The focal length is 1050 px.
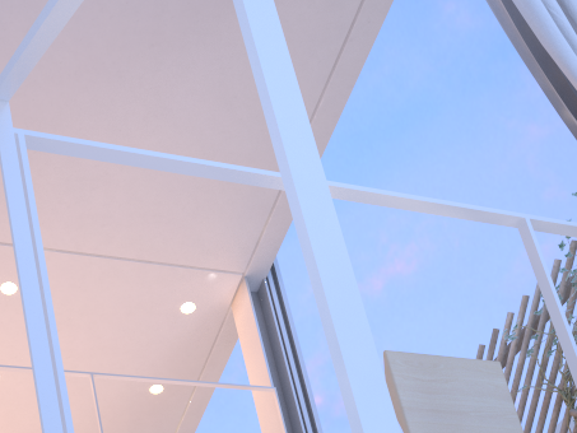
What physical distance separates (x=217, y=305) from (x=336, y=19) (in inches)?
43.9

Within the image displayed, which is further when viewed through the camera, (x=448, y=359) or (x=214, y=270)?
(x=214, y=270)

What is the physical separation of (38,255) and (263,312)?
3.08 meters

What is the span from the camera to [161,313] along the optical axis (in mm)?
4254

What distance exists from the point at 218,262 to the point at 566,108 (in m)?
1.76

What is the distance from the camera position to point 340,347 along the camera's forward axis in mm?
435

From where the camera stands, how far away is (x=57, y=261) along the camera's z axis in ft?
13.0

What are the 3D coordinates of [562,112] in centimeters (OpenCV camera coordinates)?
(58, -19, 262)

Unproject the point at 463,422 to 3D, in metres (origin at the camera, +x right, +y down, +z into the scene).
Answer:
(0.24, 0.26, 1.49)

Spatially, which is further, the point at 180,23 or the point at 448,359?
the point at 180,23

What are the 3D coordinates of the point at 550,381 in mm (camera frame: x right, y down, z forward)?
(1198, 682, 5030)

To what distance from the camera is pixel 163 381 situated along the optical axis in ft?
12.0

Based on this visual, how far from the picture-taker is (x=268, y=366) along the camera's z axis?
3937mm

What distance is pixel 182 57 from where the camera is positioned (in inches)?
141

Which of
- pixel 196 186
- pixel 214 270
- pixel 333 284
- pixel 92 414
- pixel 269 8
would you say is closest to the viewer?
pixel 333 284

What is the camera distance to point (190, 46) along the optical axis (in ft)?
11.7

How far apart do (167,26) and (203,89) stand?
23 centimetres

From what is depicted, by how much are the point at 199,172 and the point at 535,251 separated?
0.45 meters

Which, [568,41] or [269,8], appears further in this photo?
[568,41]

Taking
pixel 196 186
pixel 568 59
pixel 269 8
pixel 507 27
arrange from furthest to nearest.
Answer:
pixel 196 186, pixel 507 27, pixel 568 59, pixel 269 8

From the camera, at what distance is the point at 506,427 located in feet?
4.98

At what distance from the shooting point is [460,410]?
59.3 inches

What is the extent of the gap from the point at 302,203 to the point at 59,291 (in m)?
3.68
